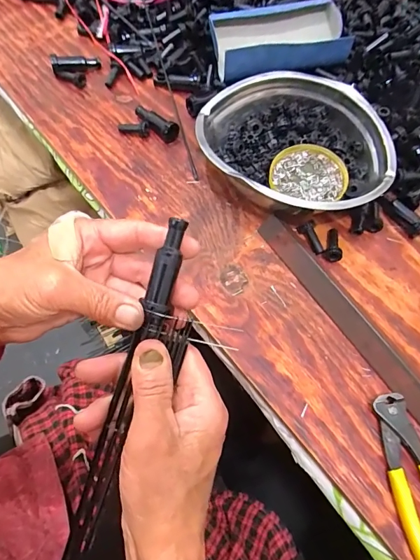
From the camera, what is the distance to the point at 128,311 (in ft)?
0.837

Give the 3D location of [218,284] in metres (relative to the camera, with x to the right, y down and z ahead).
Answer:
(0.009, 0.005, 0.423)

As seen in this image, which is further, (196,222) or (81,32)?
(81,32)

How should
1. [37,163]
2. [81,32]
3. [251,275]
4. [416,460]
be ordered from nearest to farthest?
[416,460] → [251,275] → [81,32] → [37,163]

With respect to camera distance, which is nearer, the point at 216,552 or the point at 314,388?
the point at 314,388

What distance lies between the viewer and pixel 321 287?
16.38 inches

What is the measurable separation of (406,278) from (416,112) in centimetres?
21.5

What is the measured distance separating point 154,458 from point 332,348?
0.783ft

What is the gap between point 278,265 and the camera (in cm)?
43.5

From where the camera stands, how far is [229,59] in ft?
1.564

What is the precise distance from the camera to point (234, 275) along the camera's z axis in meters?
0.428

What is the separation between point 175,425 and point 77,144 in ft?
1.326

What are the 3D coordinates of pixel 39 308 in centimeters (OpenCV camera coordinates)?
(-10.4, 1.7, 24.3)

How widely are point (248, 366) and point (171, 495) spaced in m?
0.184

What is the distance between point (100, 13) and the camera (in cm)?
60.0

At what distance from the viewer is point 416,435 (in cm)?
35.2

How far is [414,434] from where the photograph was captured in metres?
0.350

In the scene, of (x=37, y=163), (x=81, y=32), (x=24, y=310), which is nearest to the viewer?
(x=24, y=310)

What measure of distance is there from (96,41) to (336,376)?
0.568m

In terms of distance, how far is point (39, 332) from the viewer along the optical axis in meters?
0.278

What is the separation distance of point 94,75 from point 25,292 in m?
0.449

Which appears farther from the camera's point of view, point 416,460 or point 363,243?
point 363,243

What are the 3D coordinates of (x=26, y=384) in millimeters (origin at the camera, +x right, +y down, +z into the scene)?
(-260, 149, 566)
